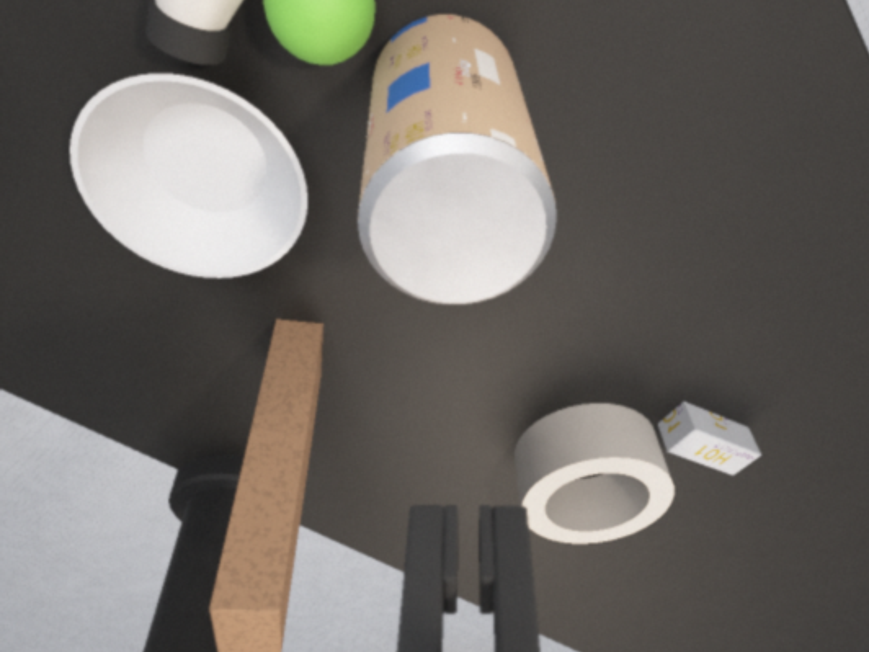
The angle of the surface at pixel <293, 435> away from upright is 0 deg.
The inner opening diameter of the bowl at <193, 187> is 98 mm.
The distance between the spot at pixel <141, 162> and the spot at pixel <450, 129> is 194 mm.
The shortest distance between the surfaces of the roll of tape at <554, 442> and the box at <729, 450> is 4 mm.
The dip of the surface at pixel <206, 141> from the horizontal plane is 0 deg.
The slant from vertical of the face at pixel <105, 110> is 34 deg.
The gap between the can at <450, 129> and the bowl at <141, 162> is 37 mm.
